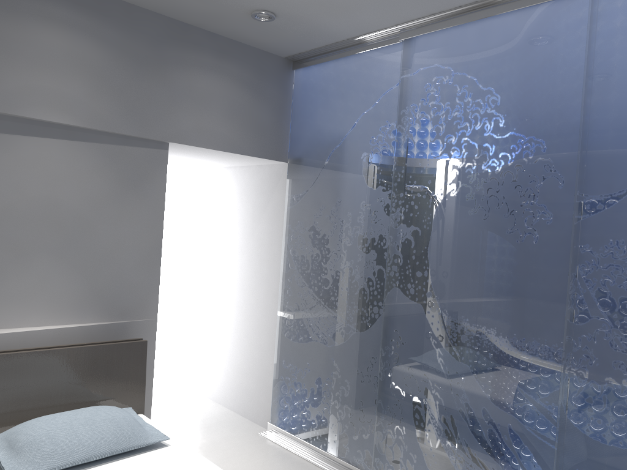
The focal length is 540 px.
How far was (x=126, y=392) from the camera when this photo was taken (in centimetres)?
304

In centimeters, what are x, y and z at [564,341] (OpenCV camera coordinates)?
(112, 47, 241)

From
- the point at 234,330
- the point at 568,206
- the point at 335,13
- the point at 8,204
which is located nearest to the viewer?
the point at 568,206

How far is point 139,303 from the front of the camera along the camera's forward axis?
330 cm

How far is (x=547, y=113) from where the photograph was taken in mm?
2538

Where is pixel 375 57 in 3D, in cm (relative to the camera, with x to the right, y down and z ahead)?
(38, -111, 339)

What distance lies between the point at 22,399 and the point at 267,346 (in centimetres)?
180

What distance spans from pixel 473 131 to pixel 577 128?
0.53 meters

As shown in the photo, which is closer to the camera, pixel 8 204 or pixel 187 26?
pixel 8 204

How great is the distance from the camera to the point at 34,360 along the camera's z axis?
272 centimetres

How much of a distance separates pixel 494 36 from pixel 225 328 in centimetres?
303

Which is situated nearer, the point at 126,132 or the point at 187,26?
the point at 126,132

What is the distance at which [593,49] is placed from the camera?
93.5 inches

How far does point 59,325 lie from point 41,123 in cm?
110

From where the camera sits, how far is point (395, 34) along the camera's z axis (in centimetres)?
327

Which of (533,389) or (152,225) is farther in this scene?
(152,225)

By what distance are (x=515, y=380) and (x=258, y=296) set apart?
7.07 feet

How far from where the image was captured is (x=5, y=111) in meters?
2.71

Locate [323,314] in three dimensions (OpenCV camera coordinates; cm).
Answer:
(7, 54, 364)

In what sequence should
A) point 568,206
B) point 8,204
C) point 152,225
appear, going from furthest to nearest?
point 152,225, point 8,204, point 568,206

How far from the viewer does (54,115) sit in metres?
2.87

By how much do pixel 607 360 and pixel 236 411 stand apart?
2.94 m

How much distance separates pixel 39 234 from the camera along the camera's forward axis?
114 inches
